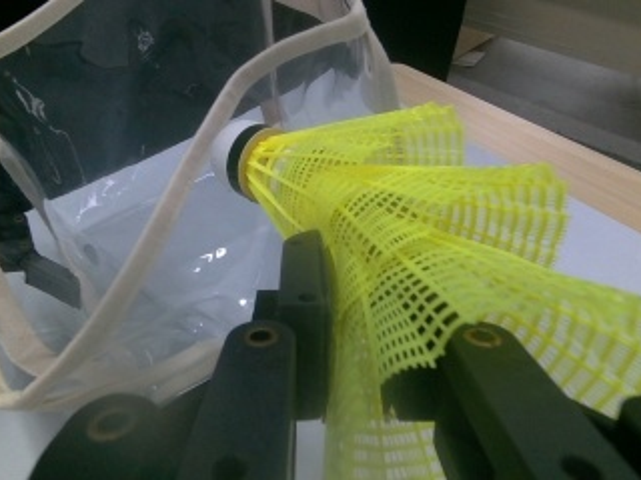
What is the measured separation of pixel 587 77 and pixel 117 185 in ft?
6.133

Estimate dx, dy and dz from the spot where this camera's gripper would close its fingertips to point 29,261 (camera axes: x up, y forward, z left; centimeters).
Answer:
(-0.5, 15.2, 18.8)

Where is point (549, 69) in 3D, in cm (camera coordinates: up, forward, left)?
(69.0, 177.4, -92.2)

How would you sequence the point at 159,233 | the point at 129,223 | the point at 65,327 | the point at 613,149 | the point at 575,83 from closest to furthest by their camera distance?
the point at 159,233
the point at 65,327
the point at 129,223
the point at 613,149
the point at 575,83

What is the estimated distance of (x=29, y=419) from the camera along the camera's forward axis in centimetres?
28.0

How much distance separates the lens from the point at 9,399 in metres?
0.156

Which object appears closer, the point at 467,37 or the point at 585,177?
the point at 585,177

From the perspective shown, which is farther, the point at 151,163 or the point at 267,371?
the point at 151,163

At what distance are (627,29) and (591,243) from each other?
4.016 feet

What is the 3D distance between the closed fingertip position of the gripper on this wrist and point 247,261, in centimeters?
25.2

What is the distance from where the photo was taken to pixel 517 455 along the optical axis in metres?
0.050

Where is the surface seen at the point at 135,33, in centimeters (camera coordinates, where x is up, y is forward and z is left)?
(15.7, 32.2, 14.0)

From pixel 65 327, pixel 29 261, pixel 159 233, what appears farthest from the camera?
pixel 65 327

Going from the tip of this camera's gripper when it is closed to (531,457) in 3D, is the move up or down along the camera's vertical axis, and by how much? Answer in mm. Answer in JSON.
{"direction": "down", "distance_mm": 16}

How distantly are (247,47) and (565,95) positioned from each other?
5.378 feet

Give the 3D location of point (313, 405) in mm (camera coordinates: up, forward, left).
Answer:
(-30, 79, 1)

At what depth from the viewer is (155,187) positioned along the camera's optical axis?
42.9cm

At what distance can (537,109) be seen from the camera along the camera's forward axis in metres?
1.610

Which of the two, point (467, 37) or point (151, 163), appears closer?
point (151, 163)

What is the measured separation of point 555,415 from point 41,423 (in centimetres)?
32.4

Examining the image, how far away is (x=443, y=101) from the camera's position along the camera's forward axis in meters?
0.534

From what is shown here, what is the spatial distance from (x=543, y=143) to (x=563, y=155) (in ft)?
0.082

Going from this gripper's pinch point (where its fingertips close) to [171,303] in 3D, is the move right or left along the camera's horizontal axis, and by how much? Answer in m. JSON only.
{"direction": "left", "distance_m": 0.120}

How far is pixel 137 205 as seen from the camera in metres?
0.413

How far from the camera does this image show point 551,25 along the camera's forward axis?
4.461ft

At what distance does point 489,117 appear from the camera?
503 millimetres

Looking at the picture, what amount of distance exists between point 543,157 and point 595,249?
14.4 centimetres
